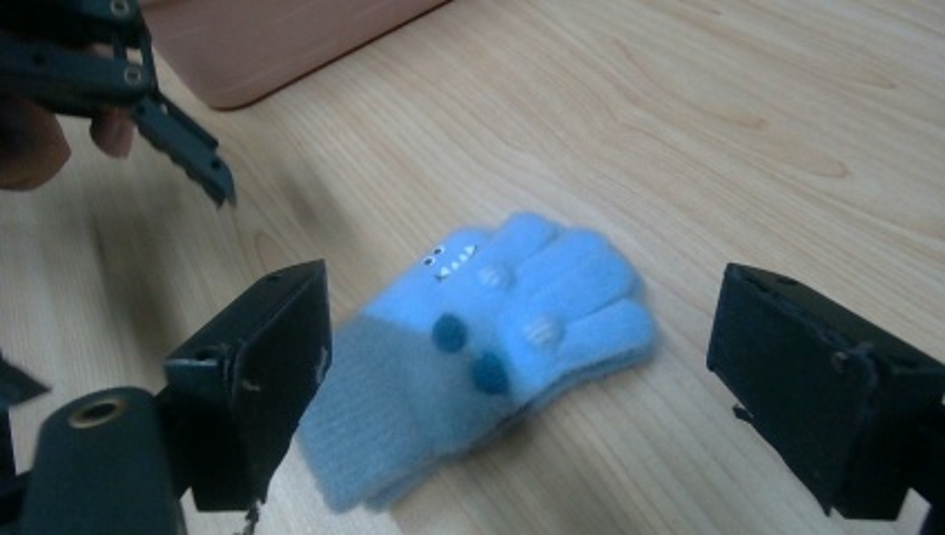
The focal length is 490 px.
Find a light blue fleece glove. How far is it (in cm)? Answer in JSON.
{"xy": [509, 317], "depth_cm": 18.1}
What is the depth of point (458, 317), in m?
0.179
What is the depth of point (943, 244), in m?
0.187
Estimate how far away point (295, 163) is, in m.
0.263
